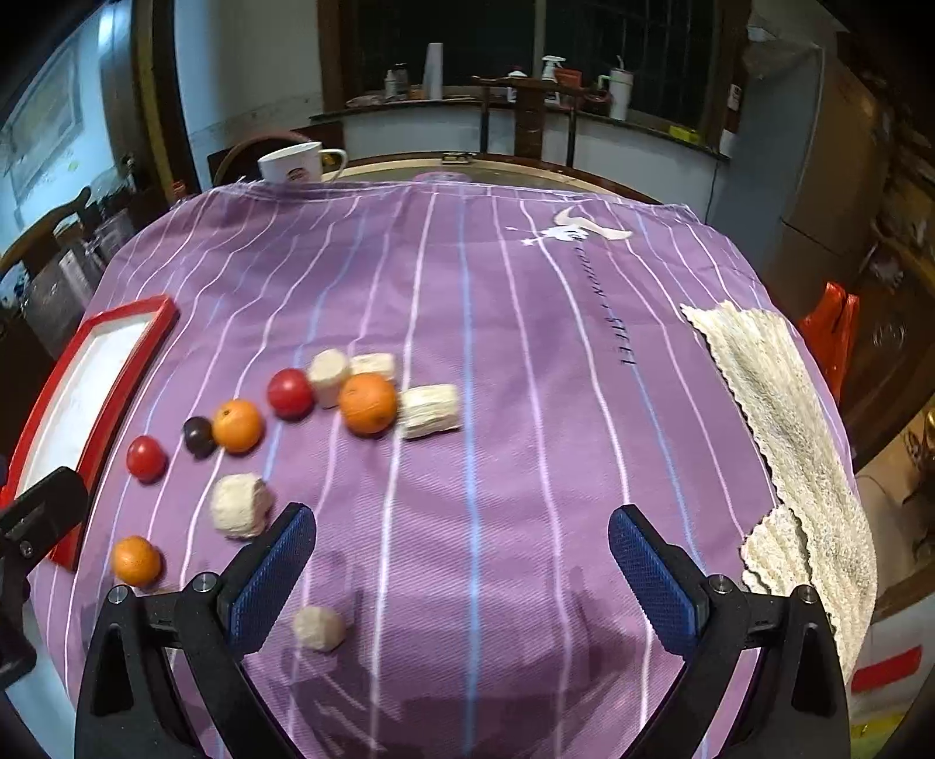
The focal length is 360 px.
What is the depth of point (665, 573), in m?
0.070
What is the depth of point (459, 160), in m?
0.720
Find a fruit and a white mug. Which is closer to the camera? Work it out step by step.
Fruit: at (368, 396), depth ≈ 19.8 cm
White mug: at (297, 162), depth ≈ 39.8 cm
Compare the depths: 19.8 < 39.8
Answer: fruit
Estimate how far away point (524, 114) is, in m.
1.059
